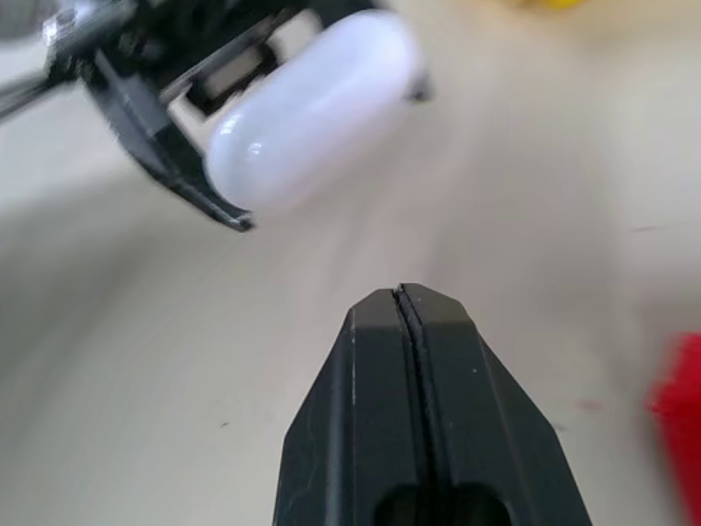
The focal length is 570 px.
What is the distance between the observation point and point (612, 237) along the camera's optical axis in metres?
0.18

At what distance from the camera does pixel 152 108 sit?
150 mm

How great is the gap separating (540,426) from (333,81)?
8.2cm

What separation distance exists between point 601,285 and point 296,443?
0.463ft

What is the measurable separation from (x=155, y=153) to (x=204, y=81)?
0.183 ft

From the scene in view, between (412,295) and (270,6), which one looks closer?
(412,295)

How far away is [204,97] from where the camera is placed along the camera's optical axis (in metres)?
0.19

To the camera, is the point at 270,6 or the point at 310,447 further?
the point at 270,6

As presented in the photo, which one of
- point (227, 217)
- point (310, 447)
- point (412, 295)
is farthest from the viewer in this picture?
point (227, 217)

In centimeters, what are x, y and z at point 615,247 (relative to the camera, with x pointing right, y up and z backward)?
(8.6, 0.5, -18.2)

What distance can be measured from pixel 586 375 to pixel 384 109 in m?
0.10

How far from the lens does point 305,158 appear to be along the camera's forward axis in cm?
12.0

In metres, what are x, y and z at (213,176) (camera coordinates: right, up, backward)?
(-0.030, 0.019, -0.124)

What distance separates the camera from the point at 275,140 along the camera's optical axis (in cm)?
11.7

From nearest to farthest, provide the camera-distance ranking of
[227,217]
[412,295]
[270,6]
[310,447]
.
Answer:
[310,447]
[412,295]
[227,217]
[270,6]

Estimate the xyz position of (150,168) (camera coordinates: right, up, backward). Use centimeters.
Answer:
(-5.1, 2.4, -14.6)

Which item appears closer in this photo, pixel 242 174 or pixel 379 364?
pixel 379 364

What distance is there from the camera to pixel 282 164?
0.12m

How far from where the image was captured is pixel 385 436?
0.06 meters

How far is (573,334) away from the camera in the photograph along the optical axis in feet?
0.55

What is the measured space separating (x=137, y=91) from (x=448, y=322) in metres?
0.12

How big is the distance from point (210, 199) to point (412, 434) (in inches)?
3.60

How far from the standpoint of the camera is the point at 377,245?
0.21 m
